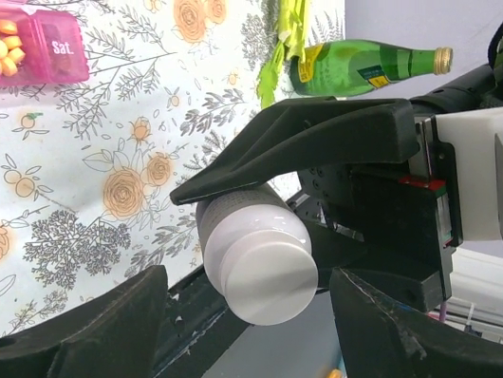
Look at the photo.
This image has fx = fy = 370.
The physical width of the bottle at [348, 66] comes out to 5.5 centimetres.
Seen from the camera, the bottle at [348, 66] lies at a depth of 44.7 centimetres.
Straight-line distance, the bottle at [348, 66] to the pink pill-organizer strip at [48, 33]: 34.0 centimetres.
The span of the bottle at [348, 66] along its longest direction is 18.6 centimetres.
